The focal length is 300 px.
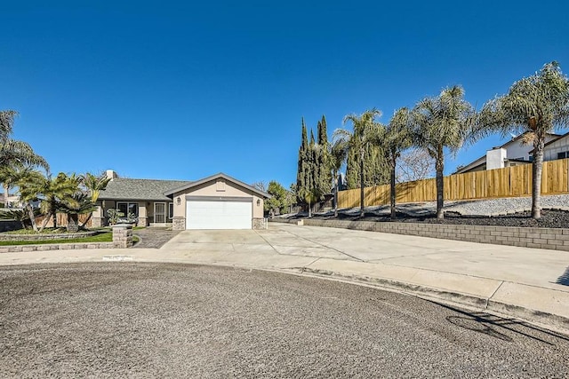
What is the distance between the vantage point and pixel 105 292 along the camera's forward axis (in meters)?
5.70

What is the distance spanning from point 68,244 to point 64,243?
0.34m

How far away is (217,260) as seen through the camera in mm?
9297

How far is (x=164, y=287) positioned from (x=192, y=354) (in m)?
3.14

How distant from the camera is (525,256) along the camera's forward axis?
9.30 m

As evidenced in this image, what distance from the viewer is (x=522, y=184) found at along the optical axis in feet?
53.4

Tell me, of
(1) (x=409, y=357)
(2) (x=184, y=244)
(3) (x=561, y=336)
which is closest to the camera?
(1) (x=409, y=357)

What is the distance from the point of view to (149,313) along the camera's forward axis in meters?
4.56

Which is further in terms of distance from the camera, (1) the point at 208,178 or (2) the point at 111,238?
(1) the point at 208,178

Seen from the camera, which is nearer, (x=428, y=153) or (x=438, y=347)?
(x=438, y=347)

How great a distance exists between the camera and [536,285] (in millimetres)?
5852

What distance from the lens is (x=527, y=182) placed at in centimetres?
1605

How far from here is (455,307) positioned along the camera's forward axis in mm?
5059

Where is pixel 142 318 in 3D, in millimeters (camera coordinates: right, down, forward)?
(-2064, 1876, 4379)

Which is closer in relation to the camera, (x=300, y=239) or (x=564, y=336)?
(x=564, y=336)

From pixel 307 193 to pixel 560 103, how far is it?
21.9m

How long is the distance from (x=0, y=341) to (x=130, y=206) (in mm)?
22200

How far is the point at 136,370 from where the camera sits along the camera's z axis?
9.77ft

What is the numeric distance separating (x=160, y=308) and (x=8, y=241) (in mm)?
11335

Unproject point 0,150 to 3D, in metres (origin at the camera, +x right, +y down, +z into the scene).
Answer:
(-16.01, -2.20, 16.95)

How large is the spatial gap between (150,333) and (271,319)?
1.60 m

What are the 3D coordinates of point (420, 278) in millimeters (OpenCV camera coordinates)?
(3005, 1958, 6625)

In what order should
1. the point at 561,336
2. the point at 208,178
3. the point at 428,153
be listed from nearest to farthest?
1. the point at 561,336
2. the point at 428,153
3. the point at 208,178
